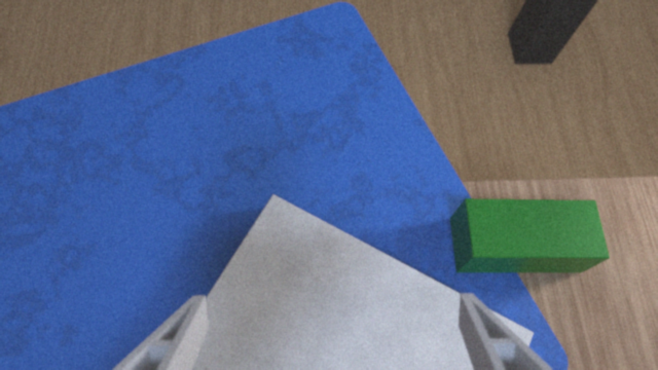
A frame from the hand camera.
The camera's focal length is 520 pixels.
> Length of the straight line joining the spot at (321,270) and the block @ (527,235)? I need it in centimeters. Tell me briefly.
Best guess: 14.6 centimeters.
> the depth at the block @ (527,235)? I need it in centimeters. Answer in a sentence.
I'd estimate 36.2 centimeters.
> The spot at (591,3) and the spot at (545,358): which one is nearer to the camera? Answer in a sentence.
It's the spot at (545,358).
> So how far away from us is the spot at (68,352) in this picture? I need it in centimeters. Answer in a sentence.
It's about 35.0 centimeters away.
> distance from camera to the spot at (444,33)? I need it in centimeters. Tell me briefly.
Roughly 169.2 centimeters from the viewpoint.
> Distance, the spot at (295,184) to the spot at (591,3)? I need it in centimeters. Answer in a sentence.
My estimate is 134.8 centimeters.
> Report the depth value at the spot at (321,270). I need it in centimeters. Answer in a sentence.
Its depth is about 35.9 centimeters.
